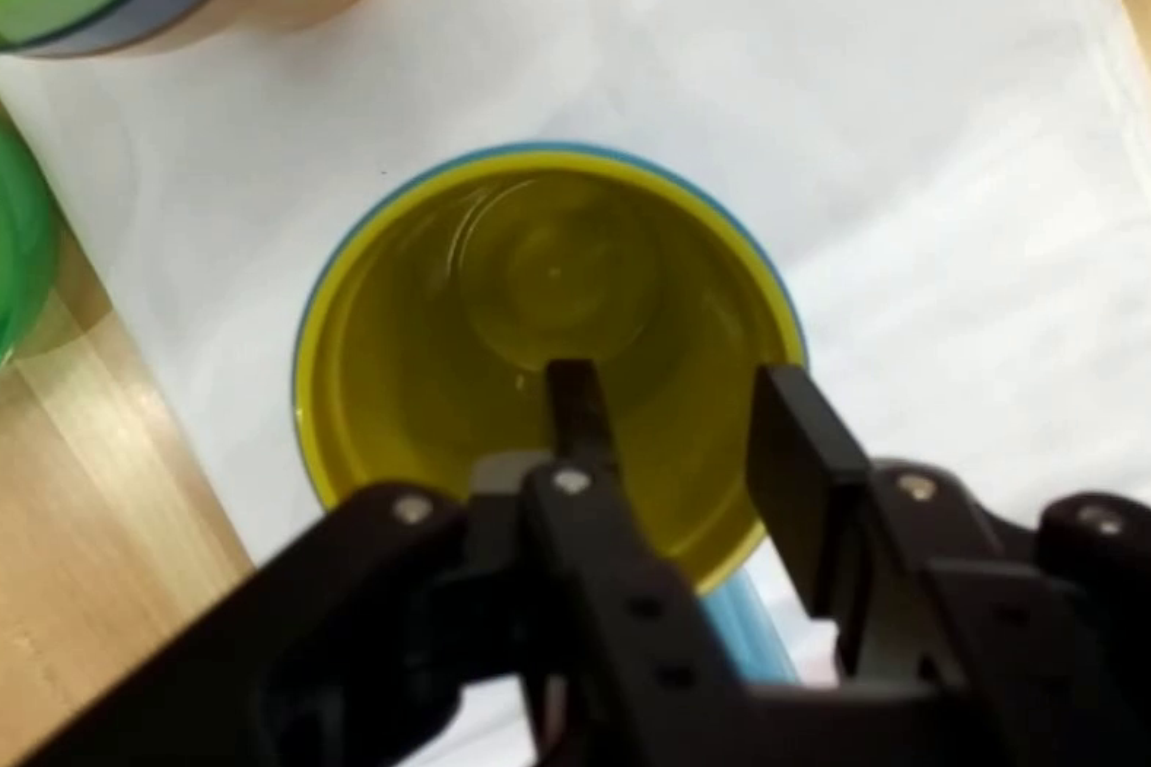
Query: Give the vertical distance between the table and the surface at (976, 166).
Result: About 0.000 metres.
